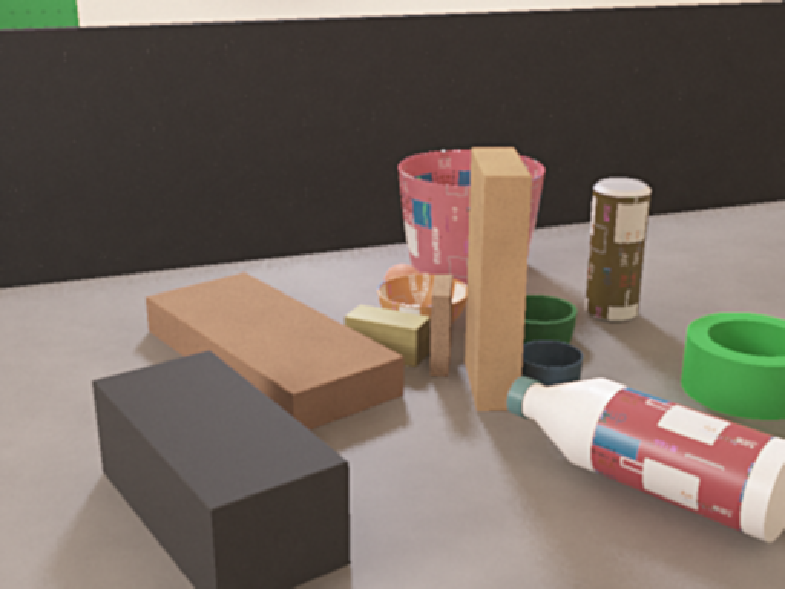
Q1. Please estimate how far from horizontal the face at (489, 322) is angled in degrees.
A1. 90

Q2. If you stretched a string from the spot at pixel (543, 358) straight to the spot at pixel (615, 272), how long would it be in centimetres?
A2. 14

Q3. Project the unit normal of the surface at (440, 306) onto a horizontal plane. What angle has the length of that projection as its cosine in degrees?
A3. 1

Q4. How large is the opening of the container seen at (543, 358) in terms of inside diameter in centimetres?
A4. 5

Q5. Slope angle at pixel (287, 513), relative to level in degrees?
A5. 90

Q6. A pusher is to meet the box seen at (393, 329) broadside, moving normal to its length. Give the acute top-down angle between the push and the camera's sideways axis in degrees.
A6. 65

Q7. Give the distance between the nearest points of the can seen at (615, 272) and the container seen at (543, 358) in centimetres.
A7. 13

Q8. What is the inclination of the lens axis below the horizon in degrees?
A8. 22

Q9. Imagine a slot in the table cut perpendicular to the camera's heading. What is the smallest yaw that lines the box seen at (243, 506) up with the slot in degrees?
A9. 55

